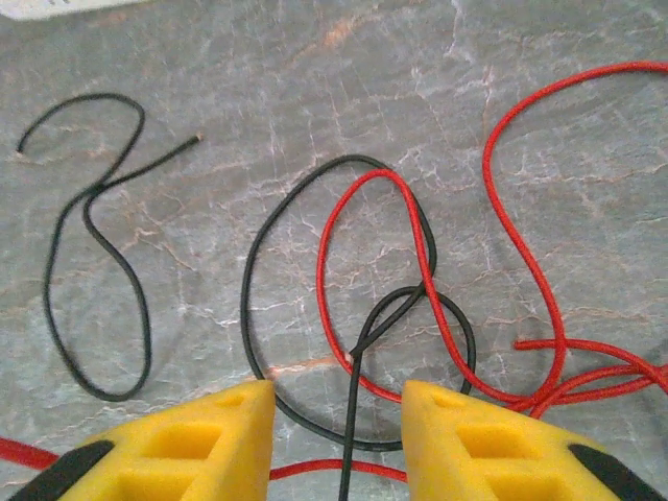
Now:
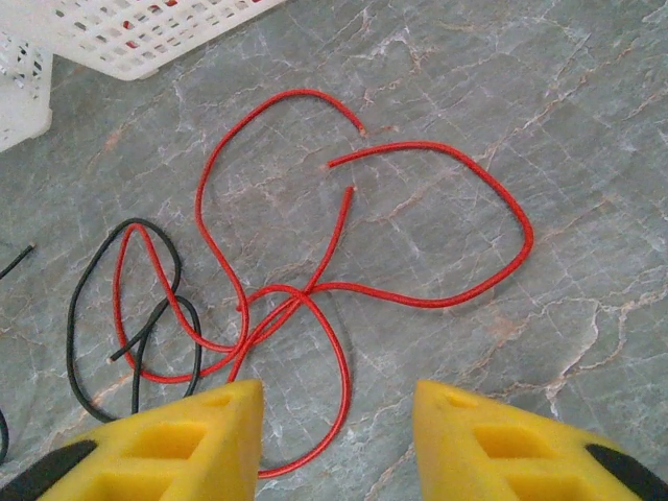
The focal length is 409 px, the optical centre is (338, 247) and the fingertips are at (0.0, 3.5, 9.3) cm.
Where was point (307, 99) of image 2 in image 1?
out of view
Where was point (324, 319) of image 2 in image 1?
out of view
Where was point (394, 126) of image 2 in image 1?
out of view
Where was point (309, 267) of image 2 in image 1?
[639, 326]
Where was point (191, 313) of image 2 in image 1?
[460, 322]
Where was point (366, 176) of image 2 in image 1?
out of view
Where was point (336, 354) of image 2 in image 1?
out of view
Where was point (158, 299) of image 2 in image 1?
[383, 278]
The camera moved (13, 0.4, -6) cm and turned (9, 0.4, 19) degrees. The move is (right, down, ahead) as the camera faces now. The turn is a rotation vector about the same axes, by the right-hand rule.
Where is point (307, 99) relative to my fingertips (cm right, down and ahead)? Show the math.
In image 1: out of view, so can't triangulate
Depth ≈ 23.6 cm
Right of the camera = (x − centre x) × depth / focal length = (307 − 338) × 23.6 / 409 = -1.8 cm
Down from the camera = (y − centre y) × depth / focal length = (99 − 247) × 23.6 / 409 = -8.5 cm
From the fingertips = (right, down, depth) − fingertips = (-1.8, -8.5, 23.6) − (0.0, 3.5, 9.3) = (-1.8, -12.0, 14.3) cm
If I closed now, would that point be between the fingertips? no
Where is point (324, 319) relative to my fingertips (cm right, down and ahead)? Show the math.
In image 1: out of view, so can't triangulate
Depth ≈ 17.7 cm
Right of the camera = (x − centre x) × depth / focal length = (324 − 338) × 17.7 / 409 = -0.6 cm
Down from the camera = (y − centre y) × depth / focal length = (319 − 247) × 17.7 / 409 = 3.1 cm
From the fingertips = (right, down, depth) − fingertips = (-0.6, 3.1, 17.7) − (0.0, 3.5, 9.3) = (-0.6, -0.4, 8.4) cm
If I closed now, would that point be between the fingertips? no
